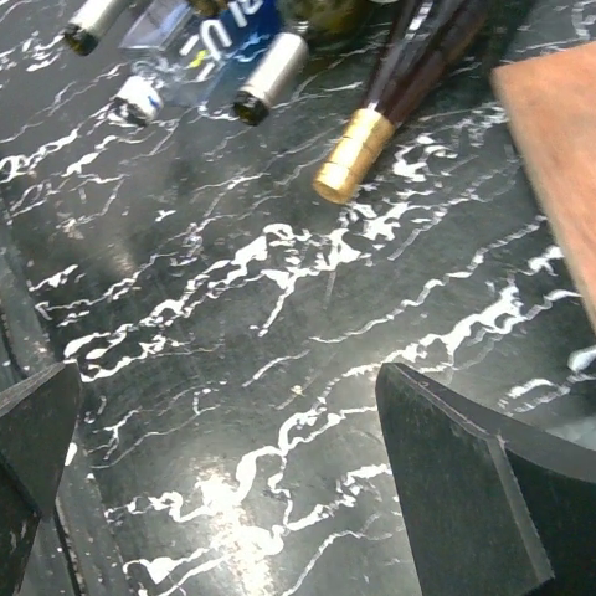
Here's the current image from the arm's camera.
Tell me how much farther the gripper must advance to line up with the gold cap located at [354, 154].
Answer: ~23.4 centimeters.
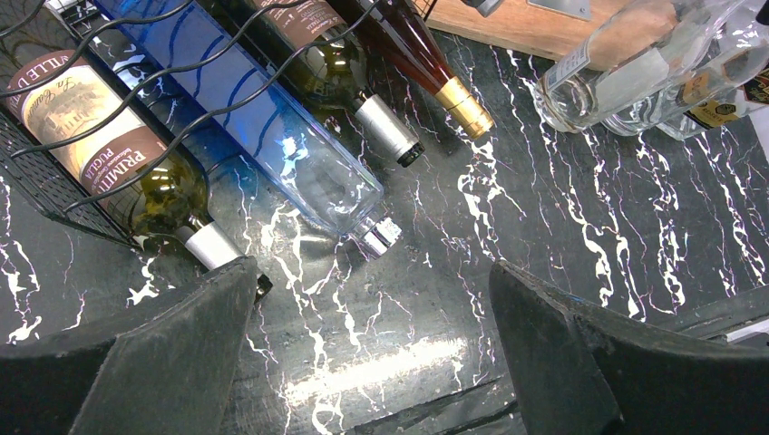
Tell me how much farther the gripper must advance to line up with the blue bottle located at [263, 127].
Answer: ~16.9 centimeters.
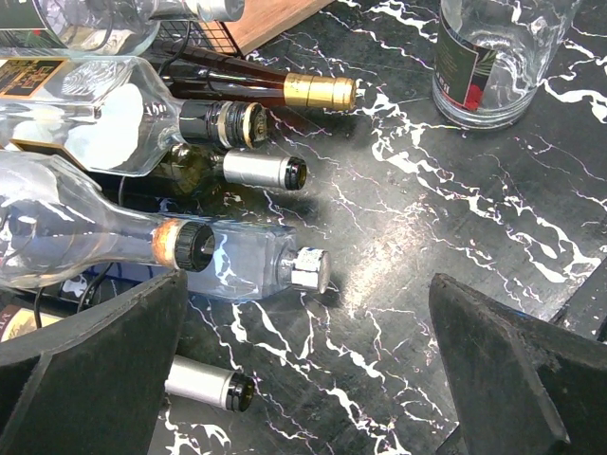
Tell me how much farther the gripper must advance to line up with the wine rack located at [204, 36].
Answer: ~39.6 centimeters.
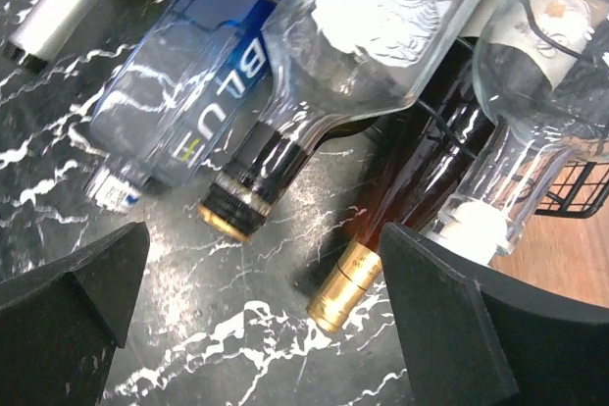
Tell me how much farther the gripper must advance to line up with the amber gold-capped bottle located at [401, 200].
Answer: ~9.1 centimeters.
